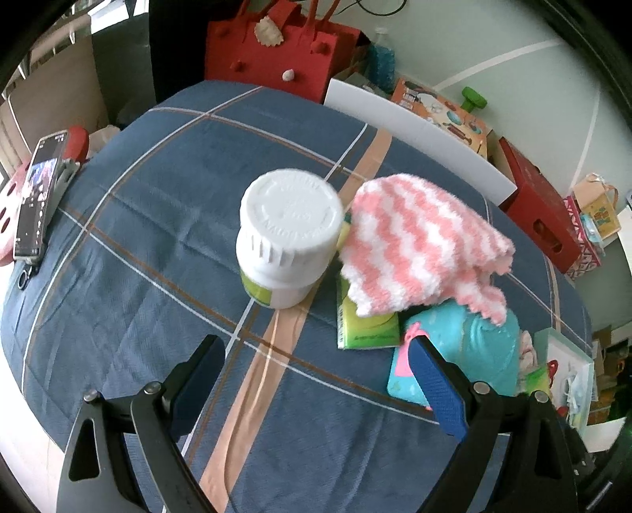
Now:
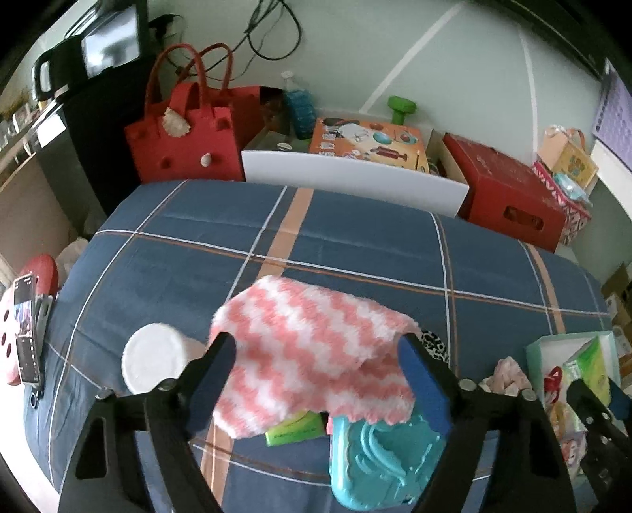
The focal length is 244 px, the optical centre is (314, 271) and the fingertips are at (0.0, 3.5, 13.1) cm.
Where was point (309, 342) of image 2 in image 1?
[461, 229]
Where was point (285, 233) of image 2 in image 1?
[370, 159]
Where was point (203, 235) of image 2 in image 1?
[286, 135]
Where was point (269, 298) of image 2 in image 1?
[416, 189]
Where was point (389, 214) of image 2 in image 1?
[453, 181]
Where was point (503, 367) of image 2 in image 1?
[523, 337]
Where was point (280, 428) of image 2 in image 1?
[364, 328]
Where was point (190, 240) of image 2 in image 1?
[272, 134]
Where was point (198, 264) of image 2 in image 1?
[281, 158]
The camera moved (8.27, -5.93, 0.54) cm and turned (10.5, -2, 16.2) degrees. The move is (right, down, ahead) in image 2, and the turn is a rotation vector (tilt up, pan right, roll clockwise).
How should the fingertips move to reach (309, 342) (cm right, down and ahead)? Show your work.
Match in image 1: (461, 229)
Lens distortion: too large to triangulate
Depth ≈ 11.5 cm
Right of the camera = (x - centre x) * depth / focal length = (309 - 314) * 11.5 / 244 = -0.2 cm
Down from the camera = (y - centre y) * depth / focal length = (342 - 271) * 11.5 / 244 = 3.3 cm
From the fingertips = (right, down, depth) - fingertips = (-0.2, 3.3, 11.5) - (0.0, 3.5, 13.1) = (-0.2, -0.2, -1.6) cm
Is that point where the fingertips would close? yes
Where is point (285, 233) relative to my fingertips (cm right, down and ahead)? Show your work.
Match in image 1: (370, 159)
Lens distortion: small
With the camera's turn undone = (370, 159) rotated by (-10.5, 2, -16.2) degrees = (349, 197)
Parallax in x = 349 - 285 = 64 px
Pixels from centre = 349 - 314 = 35 px
Depth = (focal length * move right - pixels from centre * move ahead) / parallax = (244 * 8.27 - 35 * 0.54) / 64 = (2017.88 - 18.9) / 64 = 1998.98 / 64 = 31.2 cm
Right of the camera = (x - centre x) * depth / focal length = (285 - 314) * 31.2 / 244 = -3.7 cm
Down from the camera = (y - centre y) * depth / focal length = (233 - 271) * 31.2 / 244 = -4.9 cm
From the fingertips = (right, down, depth) - fingertips = (-3.7, -4.9, 31.2) - (0.0, 3.5, 13.1) = (-3.7, -8.4, 18.1) cm
Is that point where the fingertips would close? no
